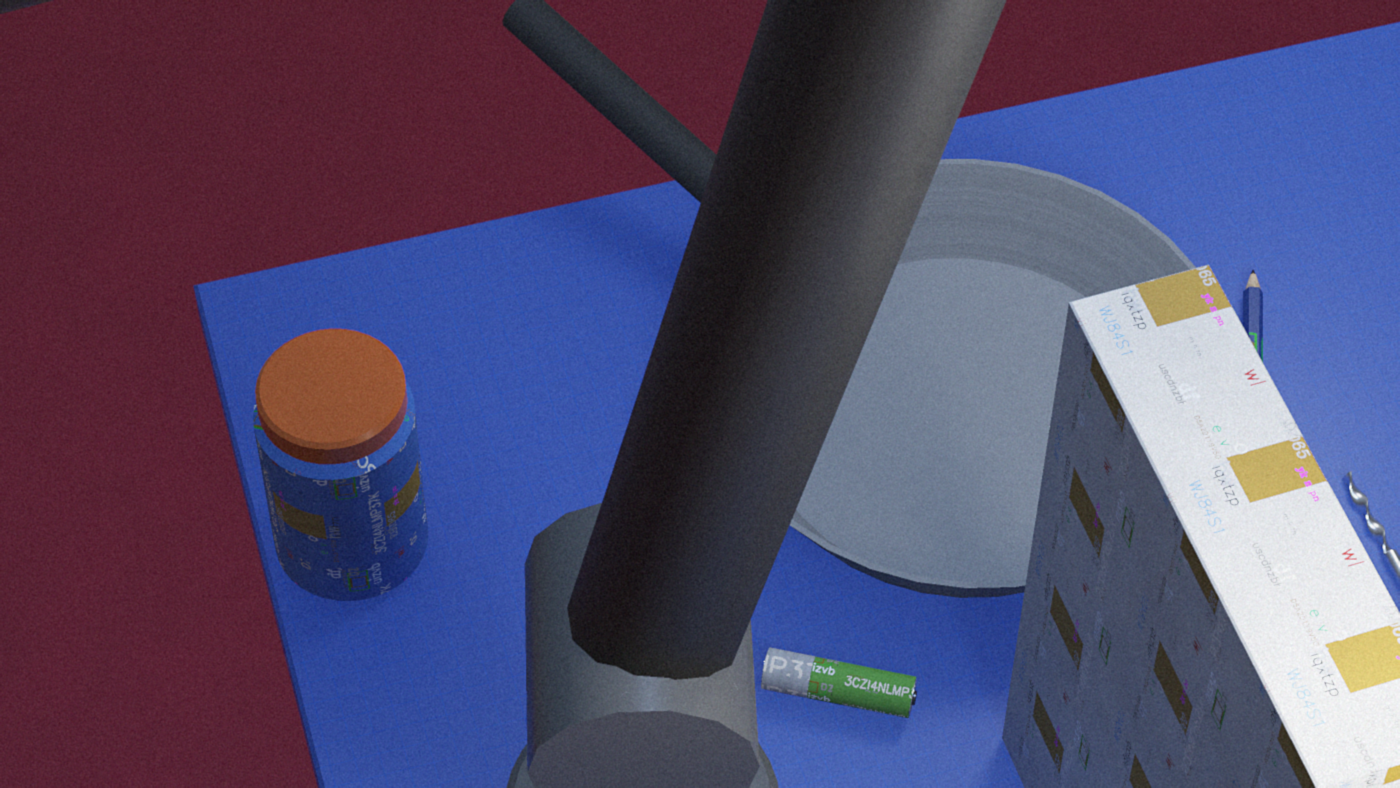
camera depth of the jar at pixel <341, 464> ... 1.38 m
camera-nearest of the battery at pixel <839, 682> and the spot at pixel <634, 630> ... The spot at pixel <634, 630>
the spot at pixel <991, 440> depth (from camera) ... 1.51 m
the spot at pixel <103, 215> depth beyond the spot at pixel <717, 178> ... 1.48 m
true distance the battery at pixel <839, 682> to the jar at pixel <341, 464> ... 0.23 m
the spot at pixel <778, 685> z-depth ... 1.42 m
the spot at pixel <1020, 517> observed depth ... 1.49 m
